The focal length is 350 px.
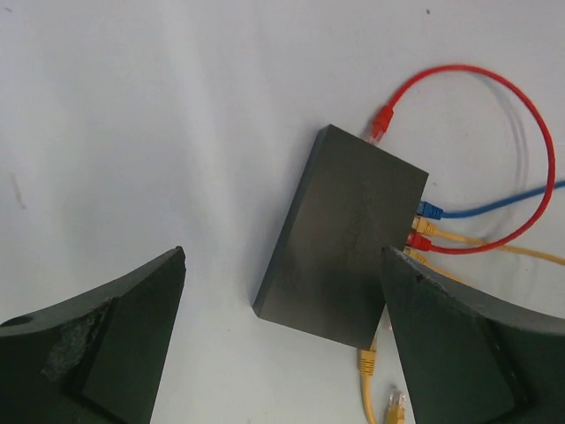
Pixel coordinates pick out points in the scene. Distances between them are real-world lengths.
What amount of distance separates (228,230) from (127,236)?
73 mm

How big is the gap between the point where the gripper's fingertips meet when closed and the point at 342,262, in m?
0.134

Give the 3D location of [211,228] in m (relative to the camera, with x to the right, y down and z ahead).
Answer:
(-0.057, 0.011, 0.267)

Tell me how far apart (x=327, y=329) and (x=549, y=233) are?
27.5 centimetres

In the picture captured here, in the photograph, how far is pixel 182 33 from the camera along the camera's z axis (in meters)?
0.260

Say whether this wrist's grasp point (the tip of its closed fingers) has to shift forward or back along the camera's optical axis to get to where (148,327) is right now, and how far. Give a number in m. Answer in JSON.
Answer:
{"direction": "back", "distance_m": 0.039}

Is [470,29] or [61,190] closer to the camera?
[61,190]

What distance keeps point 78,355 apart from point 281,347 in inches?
9.02

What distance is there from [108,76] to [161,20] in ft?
0.190

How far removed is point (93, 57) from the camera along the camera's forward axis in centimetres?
24.2

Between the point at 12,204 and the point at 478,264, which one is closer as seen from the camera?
the point at 12,204

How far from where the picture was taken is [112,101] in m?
0.246

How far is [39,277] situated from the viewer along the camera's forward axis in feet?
0.770

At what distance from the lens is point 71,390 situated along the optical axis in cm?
7.1

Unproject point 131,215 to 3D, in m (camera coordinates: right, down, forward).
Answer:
(-0.113, 0.001, 0.251)

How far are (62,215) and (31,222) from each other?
1.9 cm

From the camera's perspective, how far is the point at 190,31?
0.261 meters

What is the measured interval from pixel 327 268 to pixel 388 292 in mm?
132

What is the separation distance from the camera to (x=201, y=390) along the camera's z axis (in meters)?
0.267

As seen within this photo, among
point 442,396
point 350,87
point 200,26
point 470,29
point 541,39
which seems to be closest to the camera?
point 442,396

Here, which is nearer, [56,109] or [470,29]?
[56,109]

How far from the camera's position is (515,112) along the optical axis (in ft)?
1.149

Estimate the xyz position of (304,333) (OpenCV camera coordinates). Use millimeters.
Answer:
(16, 100, 290)

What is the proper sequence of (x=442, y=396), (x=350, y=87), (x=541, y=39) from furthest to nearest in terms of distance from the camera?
(x=541, y=39) → (x=350, y=87) → (x=442, y=396)

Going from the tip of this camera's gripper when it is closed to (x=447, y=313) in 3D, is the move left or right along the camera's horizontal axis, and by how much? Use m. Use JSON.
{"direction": "right", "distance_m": 0.044}

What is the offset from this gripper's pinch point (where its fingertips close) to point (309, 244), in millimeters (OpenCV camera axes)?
(20, 5, 116)

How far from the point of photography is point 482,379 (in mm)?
73
